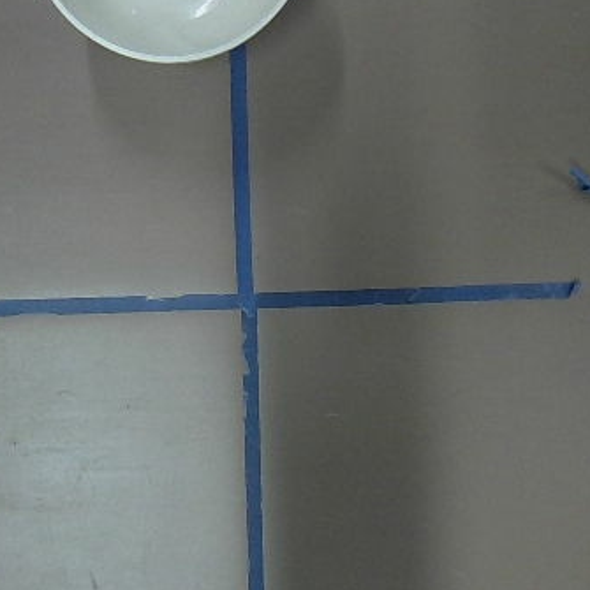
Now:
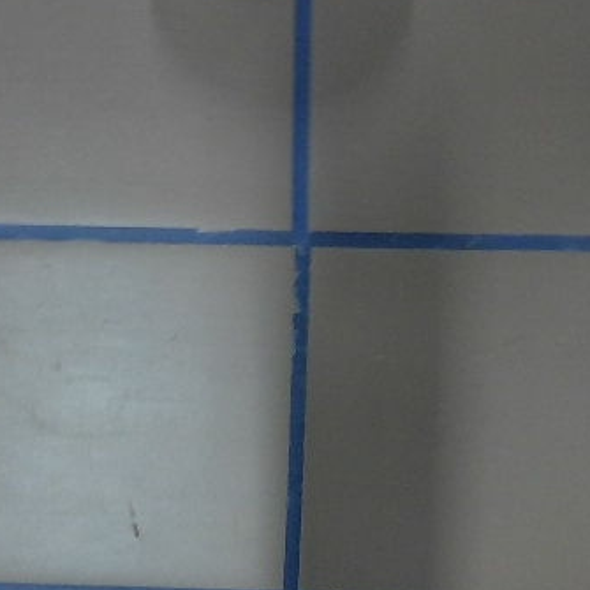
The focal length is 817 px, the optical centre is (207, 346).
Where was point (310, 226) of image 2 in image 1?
[256, 288]
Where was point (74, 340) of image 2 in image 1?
[30, 413]
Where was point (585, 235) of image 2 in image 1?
[524, 284]
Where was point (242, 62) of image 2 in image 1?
[180, 136]
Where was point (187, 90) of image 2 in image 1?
[129, 165]
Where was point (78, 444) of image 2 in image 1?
[38, 517]
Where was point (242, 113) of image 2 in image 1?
[183, 184]
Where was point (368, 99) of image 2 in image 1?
[304, 165]
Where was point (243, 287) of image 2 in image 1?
[194, 352]
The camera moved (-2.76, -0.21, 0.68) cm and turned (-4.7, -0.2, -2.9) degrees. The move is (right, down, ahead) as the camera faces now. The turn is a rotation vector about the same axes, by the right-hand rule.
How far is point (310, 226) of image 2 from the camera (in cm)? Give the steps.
In image 1: (256, 288)
Lens distortion: small
Corrected for the turn = (256, 288) rotated by (4.7, 0.2, 2.9) degrees = (264, 223)
Parallax in x = 264 - 310 = -46 px
Pixels from centre = 264 - 207 = 57 px
Depth = (focal length * move right - pixels from centre * move ahead) / parallax = (817 * (-2.76) - 57 * 0.68) / (-46) = (-2254.92 - 38.76) / (-46) = -2293.68 / (-46) = 49.9 cm
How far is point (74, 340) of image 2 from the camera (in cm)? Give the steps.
In image 1: (30, 413)
Lens distortion: small
Corrected for the turn = (30, 413) rotated by (4.7, 0.2, 2.9) degrees = (32, 337)
Parallax in x = 32 - 74 = -42 px
Pixels from centre = 32 - 207 = -175 px
Depth = (focal length * move right - pixels from centre * move ahead) / parallax = (817 * (-2.76) - (-175) * 0.68) / (-42) = (-2254.92 - (-119)) / (-42) = -2135.92 / (-42) = 50.9 cm
